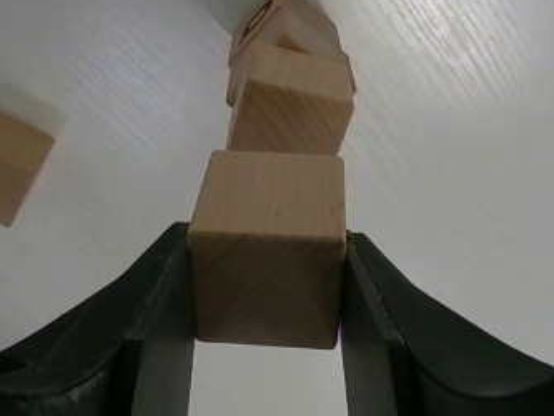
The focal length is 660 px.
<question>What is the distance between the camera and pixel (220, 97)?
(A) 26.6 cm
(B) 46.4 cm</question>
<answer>A</answer>
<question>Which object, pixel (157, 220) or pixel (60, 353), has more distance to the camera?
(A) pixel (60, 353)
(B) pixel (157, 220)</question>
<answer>B</answer>
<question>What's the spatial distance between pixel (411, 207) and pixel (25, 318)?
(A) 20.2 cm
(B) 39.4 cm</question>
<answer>A</answer>
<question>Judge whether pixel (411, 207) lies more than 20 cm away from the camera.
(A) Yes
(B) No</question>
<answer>A</answer>
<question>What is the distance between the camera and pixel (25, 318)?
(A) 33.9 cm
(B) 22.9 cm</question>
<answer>A</answer>
